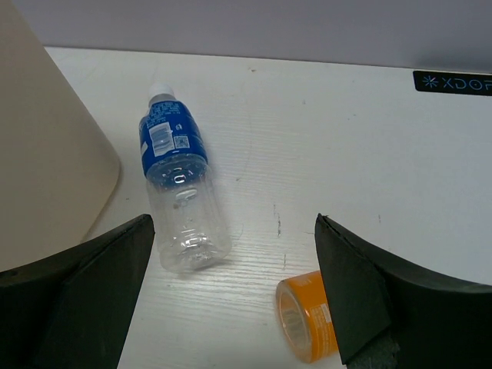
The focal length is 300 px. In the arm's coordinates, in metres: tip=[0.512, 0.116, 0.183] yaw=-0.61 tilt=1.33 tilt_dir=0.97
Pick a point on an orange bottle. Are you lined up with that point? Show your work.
Orange bottle: at (307, 315)
Going straight down, the gripper lands at: (245, 277)
Gap right in the image ≈ 0.046 m
Gap up in the image ≈ -0.038 m
Image right, in the arm's axes = (cos(yaw), sin(yaw)) = (cos(-0.61), sin(-0.61)) = (0.820, -0.573)
Image up, in the arm's axes = (-sin(yaw), cos(yaw)) = (0.573, 0.820)
Move = gap right × image right + gap up × image up = 0.046 × (0.820, -0.573) + (-0.038) × (0.573, 0.820) = (0.016, -0.058) m
Target = tip + move = (0.512, 0.116) + (0.016, -0.058) = (0.528, 0.058) m
Length of the move = √(0.016² + (-0.058)²) = 0.060 m
Lined up (within 0.02 m)? 0.060 ≥ 0.02, so no
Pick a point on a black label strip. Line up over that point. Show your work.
Black label strip: at (453, 81)
Going straight down, the gripper lands at: (245, 277)
Gap right in the image ≈ 0.265 m
Gap up in the image ≈ 0.240 m
Image right, in the arm's axes = (cos(yaw), sin(yaw)) = (cos(-0.61), sin(-0.61)) = (0.820, -0.573)
Image up, in the arm's axes = (-sin(yaw), cos(yaw)) = (0.573, 0.820)
Move = gap right × image right + gap up × image up = 0.265 × (0.820, -0.573) + 0.240 × (0.573, 0.820) = (0.355, 0.045) m
Target = tip + move = (0.512, 0.116) + (0.355, 0.045) = (0.867, 0.161) m
Length of the move = √(0.355² + 0.045²) = 0.358 m
Lined up already (within 0.02 m)? 0.358 ≥ 0.02, so no
